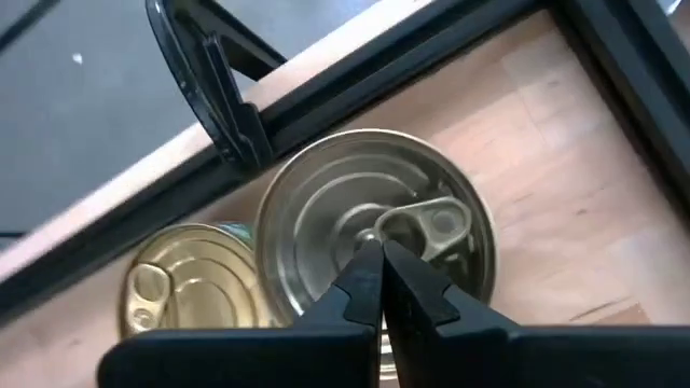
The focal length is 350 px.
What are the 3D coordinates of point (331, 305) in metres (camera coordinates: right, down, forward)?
(-0.004, 0.021, 0.066)

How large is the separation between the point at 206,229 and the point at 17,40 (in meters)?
1.393

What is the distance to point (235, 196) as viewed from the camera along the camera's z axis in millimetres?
182

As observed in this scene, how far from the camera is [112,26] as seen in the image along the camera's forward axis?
96.7 cm

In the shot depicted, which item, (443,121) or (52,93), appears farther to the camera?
(52,93)

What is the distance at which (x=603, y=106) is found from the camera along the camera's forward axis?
13.7 centimetres

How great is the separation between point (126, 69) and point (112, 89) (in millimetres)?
74

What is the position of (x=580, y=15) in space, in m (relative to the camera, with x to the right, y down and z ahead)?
(0.086, -0.067, 0.129)

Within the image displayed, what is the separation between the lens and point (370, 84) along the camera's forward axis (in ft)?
0.496

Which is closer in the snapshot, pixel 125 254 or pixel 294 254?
pixel 294 254

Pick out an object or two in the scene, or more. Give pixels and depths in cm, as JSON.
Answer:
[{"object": "silver tin", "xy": [431, 222], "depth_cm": 12.2}, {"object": "gold tin", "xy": [190, 285], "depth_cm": 16.4}]

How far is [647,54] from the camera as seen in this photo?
12.2 centimetres

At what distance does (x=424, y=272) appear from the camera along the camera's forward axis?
8.1cm

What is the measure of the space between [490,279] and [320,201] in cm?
6.8

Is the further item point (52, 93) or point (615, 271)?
point (52, 93)

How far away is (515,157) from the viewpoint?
0.146 metres

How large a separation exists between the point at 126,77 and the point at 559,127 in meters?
1.119

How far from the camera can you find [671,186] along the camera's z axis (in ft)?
0.428
